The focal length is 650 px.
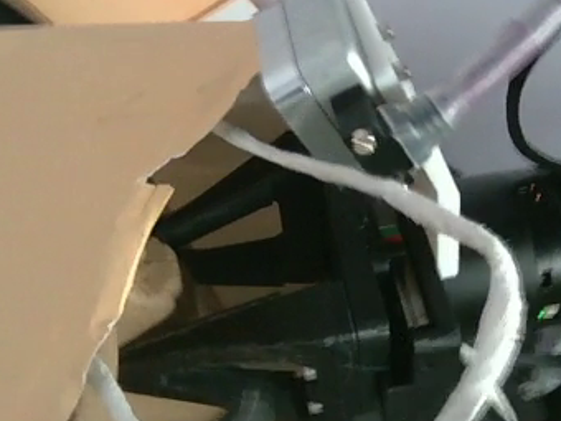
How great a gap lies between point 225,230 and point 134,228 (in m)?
0.08

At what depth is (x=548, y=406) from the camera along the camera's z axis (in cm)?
45.6

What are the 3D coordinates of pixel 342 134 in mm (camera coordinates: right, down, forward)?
(14, -17, 149)

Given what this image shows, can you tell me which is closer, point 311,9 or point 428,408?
point 311,9

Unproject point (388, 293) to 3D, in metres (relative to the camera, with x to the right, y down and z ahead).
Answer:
(0.031, 0.024, 0.186)

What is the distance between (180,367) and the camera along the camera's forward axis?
7.86 inches

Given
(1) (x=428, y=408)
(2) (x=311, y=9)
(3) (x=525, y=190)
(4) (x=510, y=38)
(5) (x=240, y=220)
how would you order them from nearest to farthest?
(4) (x=510, y=38) → (2) (x=311, y=9) → (1) (x=428, y=408) → (3) (x=525, y=190) → (5) (x=240, y=220)

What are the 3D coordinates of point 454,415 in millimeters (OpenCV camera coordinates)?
(23, 27, 83)

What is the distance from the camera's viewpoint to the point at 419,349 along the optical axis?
170 mm

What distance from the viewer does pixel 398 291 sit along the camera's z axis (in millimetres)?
184

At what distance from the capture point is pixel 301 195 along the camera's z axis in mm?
217

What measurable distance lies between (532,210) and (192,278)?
0.388 feet

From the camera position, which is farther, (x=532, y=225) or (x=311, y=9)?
(x=532, y=225)

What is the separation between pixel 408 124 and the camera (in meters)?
0.15

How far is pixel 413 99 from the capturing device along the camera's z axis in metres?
0.15

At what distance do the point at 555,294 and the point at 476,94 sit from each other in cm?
8.6

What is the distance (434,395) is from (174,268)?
95 mm

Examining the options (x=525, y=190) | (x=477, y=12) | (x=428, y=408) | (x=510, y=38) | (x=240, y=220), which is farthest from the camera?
(x=477, y=12)

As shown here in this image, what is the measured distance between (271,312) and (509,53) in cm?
9.5

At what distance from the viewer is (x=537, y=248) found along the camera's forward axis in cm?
19.6

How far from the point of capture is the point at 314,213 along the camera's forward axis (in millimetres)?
220

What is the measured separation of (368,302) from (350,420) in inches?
1.86

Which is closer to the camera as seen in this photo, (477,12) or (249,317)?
(249,317)
